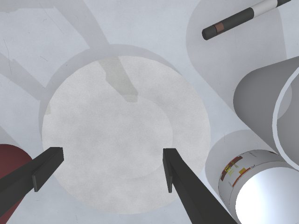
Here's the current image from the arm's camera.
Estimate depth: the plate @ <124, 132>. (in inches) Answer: About 7.5 inches.
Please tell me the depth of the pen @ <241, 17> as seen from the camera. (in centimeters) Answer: Approximately 16.6 centimeters.
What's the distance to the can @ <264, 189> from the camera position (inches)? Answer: About 7.1 inches from the camera.
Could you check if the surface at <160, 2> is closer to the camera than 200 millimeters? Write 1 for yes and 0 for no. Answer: 1
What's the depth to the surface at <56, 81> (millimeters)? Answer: Approximately 178 millimeters.
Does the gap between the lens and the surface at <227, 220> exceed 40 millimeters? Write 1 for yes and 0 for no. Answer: 1
